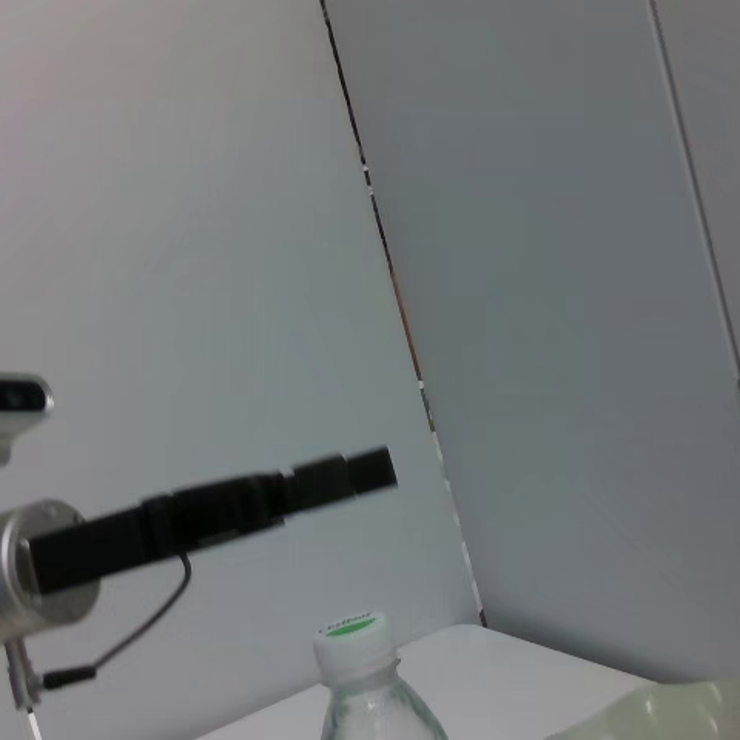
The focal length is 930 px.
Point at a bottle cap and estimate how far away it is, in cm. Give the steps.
Location: (353, 648)
Edge pixels: (318, 659), (391, 635)
Span in pixels = √((391 − 318)² + (659 − 635)²) = 77 px
Real span ≈ 3.0 cm
Distance from the camera = focal length × real span ÷ span in pixels = 930 × 3.0 ÷ 77 = 36.2 cm
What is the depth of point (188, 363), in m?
0.811
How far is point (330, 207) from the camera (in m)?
0.873
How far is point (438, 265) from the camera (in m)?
0.814
